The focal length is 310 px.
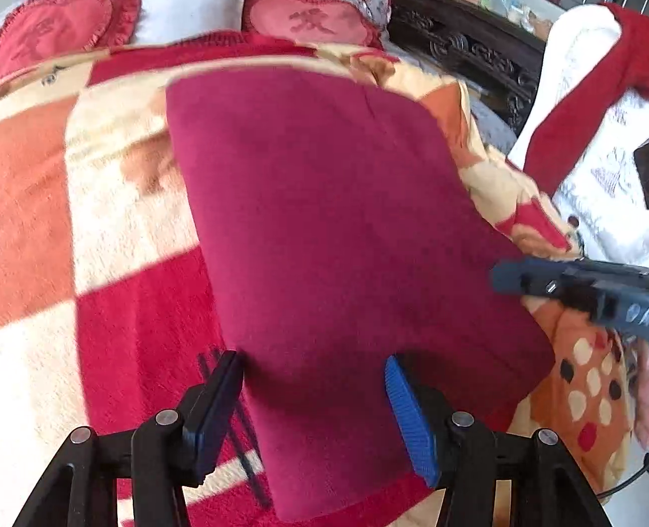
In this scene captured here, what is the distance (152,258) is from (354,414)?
0.148 meters

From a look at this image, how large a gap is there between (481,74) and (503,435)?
3.816 ft

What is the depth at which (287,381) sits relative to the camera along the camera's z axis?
11.2 cm

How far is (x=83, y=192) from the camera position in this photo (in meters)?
0.175

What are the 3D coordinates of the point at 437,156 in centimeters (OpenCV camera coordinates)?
(7.8, -7.4, 19.4)

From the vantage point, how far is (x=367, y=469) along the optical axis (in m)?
0.101

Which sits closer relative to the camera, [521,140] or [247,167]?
[247,167]

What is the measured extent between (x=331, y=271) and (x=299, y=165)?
60 mm

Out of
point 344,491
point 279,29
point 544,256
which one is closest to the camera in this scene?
point 344,491

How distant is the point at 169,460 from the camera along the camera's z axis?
56 mm

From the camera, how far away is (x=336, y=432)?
10.6 centimetres

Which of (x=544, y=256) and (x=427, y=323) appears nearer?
(x=427, y=323)

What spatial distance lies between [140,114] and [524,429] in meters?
0.374

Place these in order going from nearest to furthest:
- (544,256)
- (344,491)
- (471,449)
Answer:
1. (471,449)
2. (344,491)
3. (544,256)

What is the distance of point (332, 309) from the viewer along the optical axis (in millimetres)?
126

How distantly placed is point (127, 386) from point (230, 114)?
163 millimetres

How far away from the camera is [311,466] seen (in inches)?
3.93

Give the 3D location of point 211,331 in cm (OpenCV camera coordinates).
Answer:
(-6.2, 3.7, 15.9)

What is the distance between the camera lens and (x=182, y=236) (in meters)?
0.183

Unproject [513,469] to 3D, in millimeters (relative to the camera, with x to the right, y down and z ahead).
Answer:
(51, 53, 57)

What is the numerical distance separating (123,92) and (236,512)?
340mm

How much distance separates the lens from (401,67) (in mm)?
479

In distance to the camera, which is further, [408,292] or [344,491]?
[408,292]
